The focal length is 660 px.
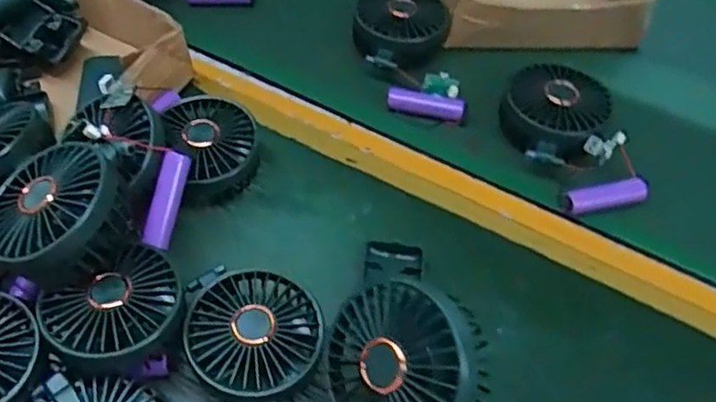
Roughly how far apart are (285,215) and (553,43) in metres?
0.325

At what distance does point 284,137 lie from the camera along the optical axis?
0.560 metres

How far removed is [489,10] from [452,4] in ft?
0.116

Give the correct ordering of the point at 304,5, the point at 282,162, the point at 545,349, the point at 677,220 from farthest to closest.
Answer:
1. the point at 304,5
2. the point at 677,220
3. the point at 282,162
4. the point at 545,349

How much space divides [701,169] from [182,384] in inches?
19.31

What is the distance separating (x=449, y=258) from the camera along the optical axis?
1.608 feet

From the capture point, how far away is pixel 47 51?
0.552 m

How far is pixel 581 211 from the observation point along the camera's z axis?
536 mm

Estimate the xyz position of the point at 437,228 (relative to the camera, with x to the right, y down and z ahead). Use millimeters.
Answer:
(59, 21, 507)

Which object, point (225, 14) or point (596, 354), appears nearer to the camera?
point (596, 354)

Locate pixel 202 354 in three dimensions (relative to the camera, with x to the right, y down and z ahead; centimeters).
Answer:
(-9.5, 9.4, 39.5)

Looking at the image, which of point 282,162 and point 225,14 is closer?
point 282,162

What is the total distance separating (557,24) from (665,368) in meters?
0.322

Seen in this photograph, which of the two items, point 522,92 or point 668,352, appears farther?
point 522,92

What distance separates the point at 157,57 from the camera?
518mm

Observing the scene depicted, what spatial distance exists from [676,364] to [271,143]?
1.098 feet

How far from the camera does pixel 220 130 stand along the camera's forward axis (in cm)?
50.6

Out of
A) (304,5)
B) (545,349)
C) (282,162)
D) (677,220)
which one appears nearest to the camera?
(545,349)

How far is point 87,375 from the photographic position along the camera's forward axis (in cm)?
38.2

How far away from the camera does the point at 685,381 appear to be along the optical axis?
46.0cm

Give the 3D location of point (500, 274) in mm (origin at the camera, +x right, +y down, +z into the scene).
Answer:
(102, 54, 493)

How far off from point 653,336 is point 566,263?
74 mm

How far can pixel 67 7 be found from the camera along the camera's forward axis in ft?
1.877
